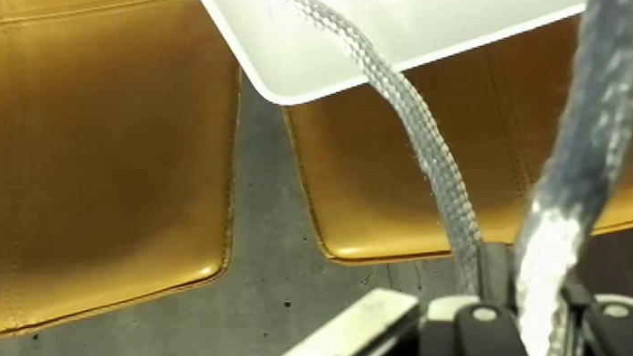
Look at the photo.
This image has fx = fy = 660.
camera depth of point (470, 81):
555 millimetres
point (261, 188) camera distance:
685 millimetres
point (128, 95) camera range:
580 millimetres
